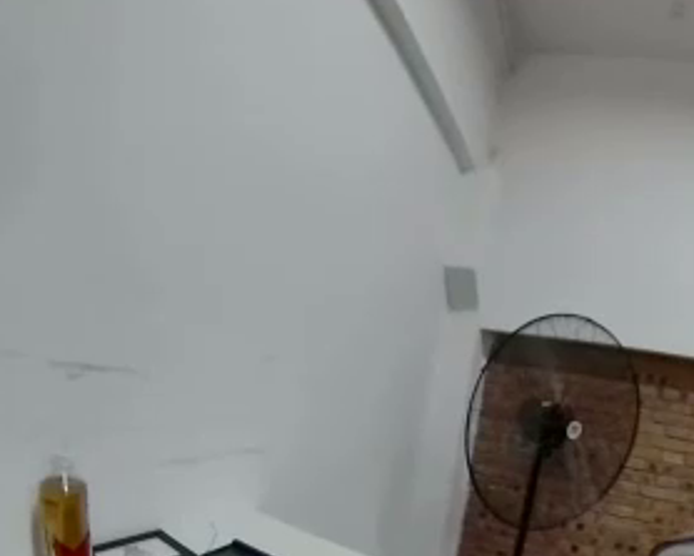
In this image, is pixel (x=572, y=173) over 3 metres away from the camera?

No.

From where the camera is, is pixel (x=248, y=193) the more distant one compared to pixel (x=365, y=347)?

No.

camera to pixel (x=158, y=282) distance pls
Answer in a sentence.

Pixel (x=158, y=282) sits about 0.623 metres away.

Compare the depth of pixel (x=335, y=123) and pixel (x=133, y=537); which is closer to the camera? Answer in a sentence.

The nearer one is pixel (x=133, y=537).

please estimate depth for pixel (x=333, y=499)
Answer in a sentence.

That's 0.977 metres.

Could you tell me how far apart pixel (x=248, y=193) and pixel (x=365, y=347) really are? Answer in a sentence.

They're about 0.572 metres apart.

